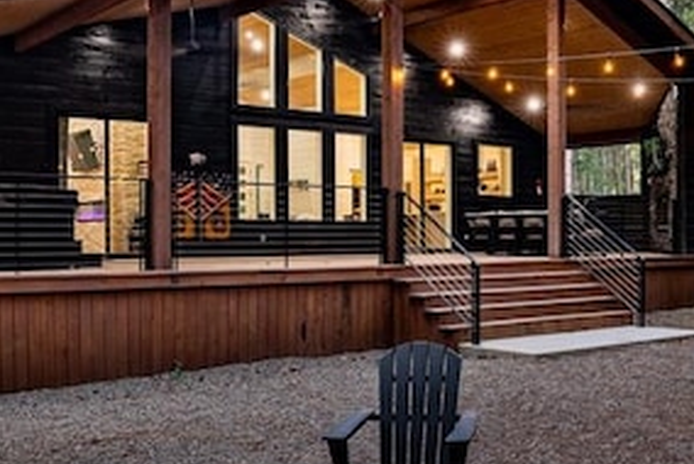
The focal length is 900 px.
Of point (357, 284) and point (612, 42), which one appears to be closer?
point (357, 284)

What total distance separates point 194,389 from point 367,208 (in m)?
7.91

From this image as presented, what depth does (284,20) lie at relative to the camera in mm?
15029

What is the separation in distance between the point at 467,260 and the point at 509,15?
6052 millimetres

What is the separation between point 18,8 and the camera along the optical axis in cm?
1070

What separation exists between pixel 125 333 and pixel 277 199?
604 cm

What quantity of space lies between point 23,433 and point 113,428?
0.67 meters

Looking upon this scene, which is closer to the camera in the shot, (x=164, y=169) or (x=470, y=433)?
(x=470, y=433)

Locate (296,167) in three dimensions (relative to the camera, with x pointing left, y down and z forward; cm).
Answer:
(86, -109, 1515)

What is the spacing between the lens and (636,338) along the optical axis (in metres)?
11.0

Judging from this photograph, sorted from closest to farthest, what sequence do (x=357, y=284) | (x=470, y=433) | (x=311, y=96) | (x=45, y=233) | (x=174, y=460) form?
1. (x=470, y=433)
2. (x=174, y=460)
3. (x=45, y=233)
4. (x=357, y=284)
5. (x=311, y=96)

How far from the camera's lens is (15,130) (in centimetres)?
1244

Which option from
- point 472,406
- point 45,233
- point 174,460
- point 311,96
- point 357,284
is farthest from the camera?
point 311,96

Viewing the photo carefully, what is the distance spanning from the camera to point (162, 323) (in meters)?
9.16

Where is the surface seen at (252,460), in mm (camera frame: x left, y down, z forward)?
(626, 1509, 5902)

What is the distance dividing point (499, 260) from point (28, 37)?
739 cm

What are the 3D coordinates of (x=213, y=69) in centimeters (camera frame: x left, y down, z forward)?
(213, -259, 1423)

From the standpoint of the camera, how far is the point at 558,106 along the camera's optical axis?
13693mm

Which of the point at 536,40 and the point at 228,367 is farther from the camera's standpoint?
the point at 536,40

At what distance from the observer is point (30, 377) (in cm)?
835

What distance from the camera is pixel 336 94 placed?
15680 mm

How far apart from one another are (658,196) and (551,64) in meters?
4.72

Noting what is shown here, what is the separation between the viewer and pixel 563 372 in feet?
29.4
